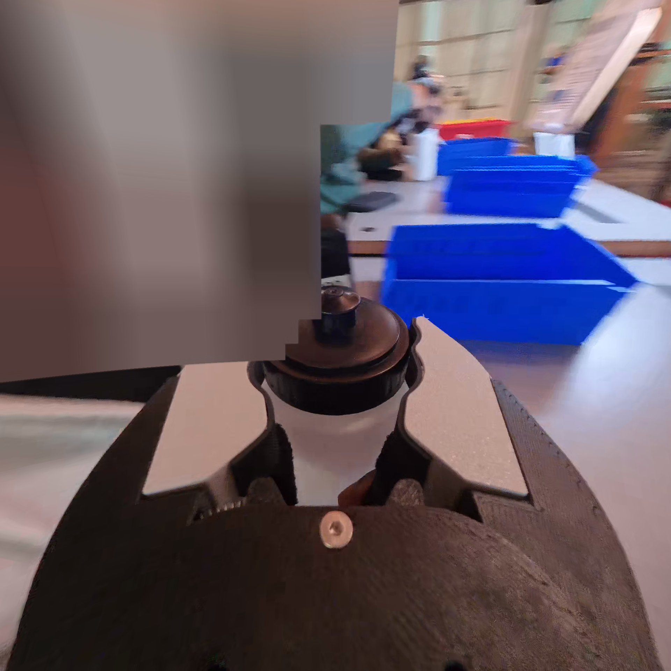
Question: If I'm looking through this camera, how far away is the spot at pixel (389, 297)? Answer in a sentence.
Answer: The distance between the lens and the spot at pixel (389, 297) is 384 mm.

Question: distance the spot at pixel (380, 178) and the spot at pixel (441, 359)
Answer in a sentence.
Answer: Going straight from the spot at pixel (380, 178) to the spot at pixel (441, 359) covers 1278 mm.

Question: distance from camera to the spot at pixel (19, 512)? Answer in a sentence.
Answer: The camera sees the spot at pixel (19, 512) at a depth of 153 mm.

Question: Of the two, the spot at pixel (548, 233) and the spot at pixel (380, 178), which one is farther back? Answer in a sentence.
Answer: For the spot at pixel (548, 233) versus the spot at pixel (380, 178), the deeper object is the spot at pixel (380, 178).

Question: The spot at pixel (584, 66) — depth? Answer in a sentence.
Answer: Judging by eye, the spot at pixel (584, 66) is 745 mm from the camera.

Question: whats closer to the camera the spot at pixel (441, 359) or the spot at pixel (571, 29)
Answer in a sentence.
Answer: The spot at pixel (441, 359) and the spot at pixel (571, 29) differ in depth, and the closer of them is the spot at pixel (441, 359).

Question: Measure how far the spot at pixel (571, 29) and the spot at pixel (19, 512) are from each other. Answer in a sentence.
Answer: The distance from the spot at pixel (571, 29) to the spot at pixel (19, 512) is 7514 mm.

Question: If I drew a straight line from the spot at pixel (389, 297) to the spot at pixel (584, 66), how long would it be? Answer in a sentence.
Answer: The direct distance between the spot at pixel (389, 297) and the spot at pixel (584, 66) works out to 953 mm.

